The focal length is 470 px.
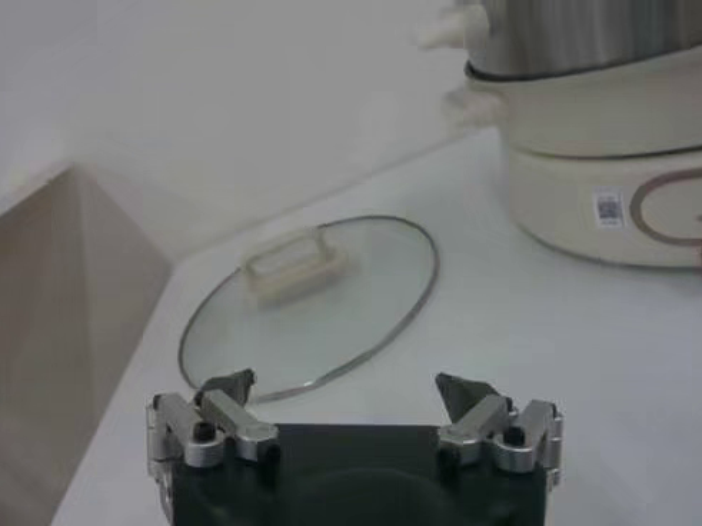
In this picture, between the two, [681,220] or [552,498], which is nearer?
[552,498]

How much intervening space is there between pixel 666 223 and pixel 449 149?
374 millimetres

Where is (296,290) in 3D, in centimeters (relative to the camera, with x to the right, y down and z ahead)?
(-5.7, 2.9, 49.0)

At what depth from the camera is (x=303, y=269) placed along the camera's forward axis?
1.493 ft

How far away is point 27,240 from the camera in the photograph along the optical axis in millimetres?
679

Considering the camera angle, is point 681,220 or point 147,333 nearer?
point 681,220

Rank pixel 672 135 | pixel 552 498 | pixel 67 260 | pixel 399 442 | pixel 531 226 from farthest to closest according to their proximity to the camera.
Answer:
pixel 67 260
pixel 531 226
pixel 672 135
pixel 552 498
pixel 399 442

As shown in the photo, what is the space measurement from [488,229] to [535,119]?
0.494 feet

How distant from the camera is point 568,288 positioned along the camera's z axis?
34.8 cm

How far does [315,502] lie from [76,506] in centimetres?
32.6

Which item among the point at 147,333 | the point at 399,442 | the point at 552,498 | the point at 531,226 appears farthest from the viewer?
the point at 147,333

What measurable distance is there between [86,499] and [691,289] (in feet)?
1.491

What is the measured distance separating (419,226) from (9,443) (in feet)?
2.998

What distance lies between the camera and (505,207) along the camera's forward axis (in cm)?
47.1

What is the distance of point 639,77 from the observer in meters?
0.255

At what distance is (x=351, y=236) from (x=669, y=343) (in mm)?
332

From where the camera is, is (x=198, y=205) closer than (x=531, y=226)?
No

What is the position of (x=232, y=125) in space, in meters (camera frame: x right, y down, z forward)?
(-0.162, -0.187, 0.633)

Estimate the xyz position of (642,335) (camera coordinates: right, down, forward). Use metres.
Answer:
(0.177, 0.044, 0.292)

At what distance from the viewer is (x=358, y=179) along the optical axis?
682 millimetres

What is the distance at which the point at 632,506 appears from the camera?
0.220 meters

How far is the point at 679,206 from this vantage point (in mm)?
287

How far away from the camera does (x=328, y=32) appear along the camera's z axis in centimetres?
58.9
